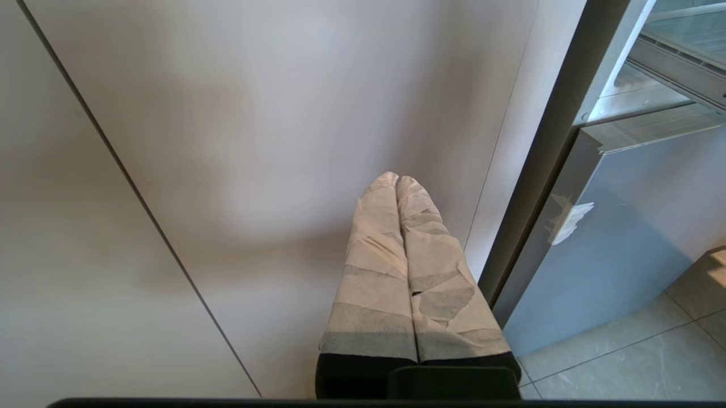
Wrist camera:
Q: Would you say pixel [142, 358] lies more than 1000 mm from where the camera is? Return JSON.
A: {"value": false}
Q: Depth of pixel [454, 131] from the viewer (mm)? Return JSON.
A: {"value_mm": 476}
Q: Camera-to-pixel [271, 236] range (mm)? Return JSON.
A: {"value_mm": 503}
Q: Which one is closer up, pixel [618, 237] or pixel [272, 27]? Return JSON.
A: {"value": "pixel [272, 27]"}
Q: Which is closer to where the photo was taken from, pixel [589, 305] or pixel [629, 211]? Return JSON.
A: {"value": "pixel [629, 211]"}
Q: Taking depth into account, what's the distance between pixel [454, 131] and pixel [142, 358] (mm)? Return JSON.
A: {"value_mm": 604}
